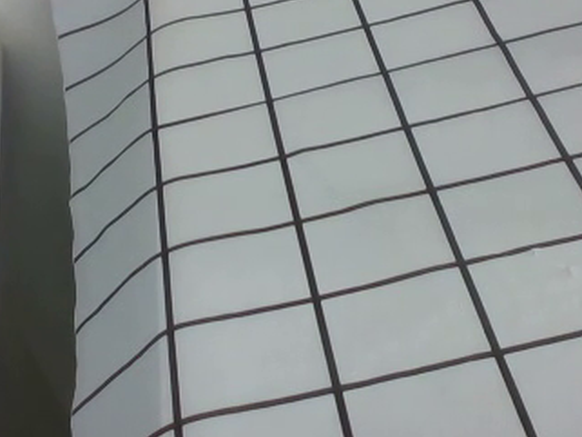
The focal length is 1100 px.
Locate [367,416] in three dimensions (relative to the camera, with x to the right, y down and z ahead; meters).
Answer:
(0.021, 0.055, 0.308)

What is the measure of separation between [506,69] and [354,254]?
0.108 meters

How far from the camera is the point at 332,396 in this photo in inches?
12.43

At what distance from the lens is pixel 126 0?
1.674 feet

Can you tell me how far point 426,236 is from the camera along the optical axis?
356 millimetres

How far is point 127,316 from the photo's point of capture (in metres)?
0.358

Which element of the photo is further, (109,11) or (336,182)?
(109,11)

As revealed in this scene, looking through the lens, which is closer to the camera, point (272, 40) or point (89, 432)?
point (89, 432)

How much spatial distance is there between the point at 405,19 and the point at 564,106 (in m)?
0.089

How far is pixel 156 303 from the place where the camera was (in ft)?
1.168

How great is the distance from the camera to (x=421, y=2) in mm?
460

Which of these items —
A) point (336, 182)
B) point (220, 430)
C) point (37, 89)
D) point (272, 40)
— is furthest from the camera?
point (37, 89)

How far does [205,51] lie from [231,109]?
0.046 m

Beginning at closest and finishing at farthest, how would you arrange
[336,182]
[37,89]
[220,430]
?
[220,430] < [336,182] < [37,89]

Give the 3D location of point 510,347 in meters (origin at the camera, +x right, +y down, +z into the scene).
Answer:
(0.063, 0.037, 0.318)

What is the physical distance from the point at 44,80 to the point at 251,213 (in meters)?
0.217

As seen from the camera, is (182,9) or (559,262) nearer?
(559,262)

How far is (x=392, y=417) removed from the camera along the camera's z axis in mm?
306

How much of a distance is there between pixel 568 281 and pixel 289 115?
0.133 metres

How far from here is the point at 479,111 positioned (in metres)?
0.399

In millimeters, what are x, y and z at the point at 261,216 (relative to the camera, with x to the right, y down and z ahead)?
(-10, -1, 376)

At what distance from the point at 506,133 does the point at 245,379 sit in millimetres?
134

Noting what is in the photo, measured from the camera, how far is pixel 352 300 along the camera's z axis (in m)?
0.341
